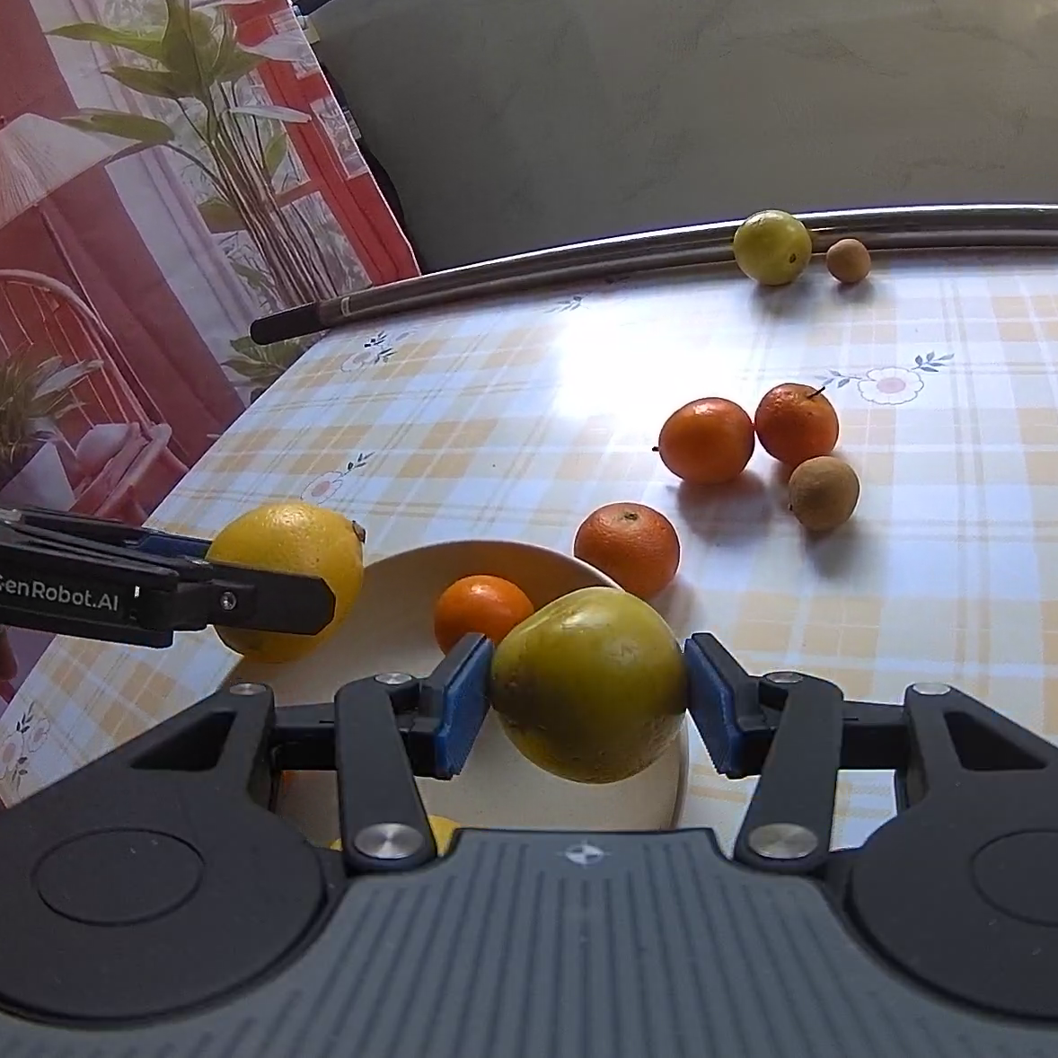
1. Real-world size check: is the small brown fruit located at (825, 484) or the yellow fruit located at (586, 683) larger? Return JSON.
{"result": "yellow fruit"}
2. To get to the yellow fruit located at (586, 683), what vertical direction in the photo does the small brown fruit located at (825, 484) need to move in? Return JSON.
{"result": "down"}
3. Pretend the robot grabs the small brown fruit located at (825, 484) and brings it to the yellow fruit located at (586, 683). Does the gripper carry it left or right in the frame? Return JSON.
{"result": "left"}
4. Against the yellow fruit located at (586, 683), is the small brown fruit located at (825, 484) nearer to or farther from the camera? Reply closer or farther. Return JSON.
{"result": "farther"}
